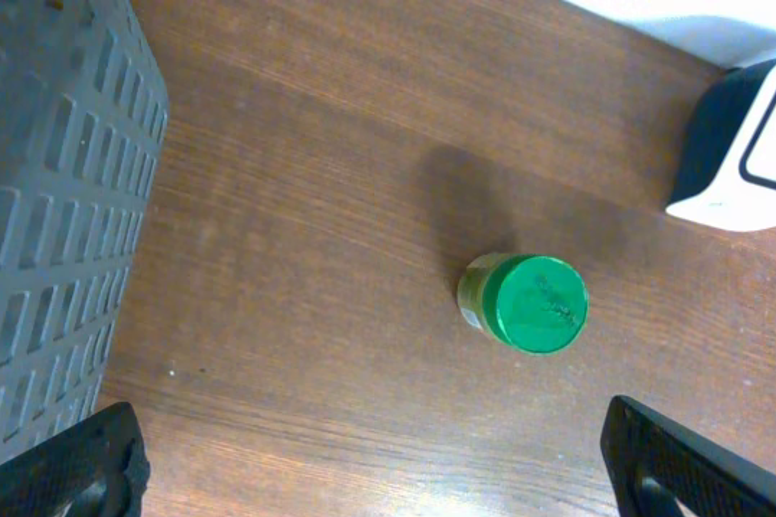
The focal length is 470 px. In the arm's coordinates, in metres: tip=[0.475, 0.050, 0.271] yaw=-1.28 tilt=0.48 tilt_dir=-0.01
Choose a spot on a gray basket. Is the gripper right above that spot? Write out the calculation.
Gray basket: pixel (39, 141)
Spot straight below the gripper: (321, 303)
Offset right in the picture ≈ -0.105 m
Offset up in the picture ≈ 0.074 m
Picture right, in the arm's axes = (cos(yaw), sin(yaw)) = (cos(-1.28), sin(-1.28)) = (0.287, -0.958)
Picture up, in the arm's axes = (-sin(yaw), cos(yaw)) = (0.958, 0.287)
Move = offset right × picture right + offset up × picture up = -0.105 × (0.287, -0.958) + 0.074 × (0.958, 0.287) = (0.041, 0.122) m
Target = tip + move = (0.475, 0.050) + (0.041, 0.122) = (0.516, 0.172) m
Distance to move = √(0.041² + 0.122²) = 0.129 m
Lined up (within 0.02 m)? 0.129 ≥ 0.02, so no
